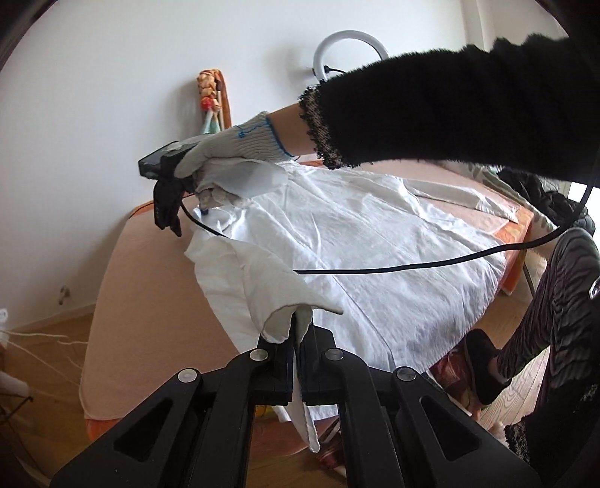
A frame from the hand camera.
Q1. Range to the point at (190, 210)?
A1. About 476 millimeters

Q2. what's the real distance the point at (334, 59) to the point at (441, 234)
A2. About 653 millimeters

Q3. distance camera the point at (441, 234)
A3. About 327 millimeters

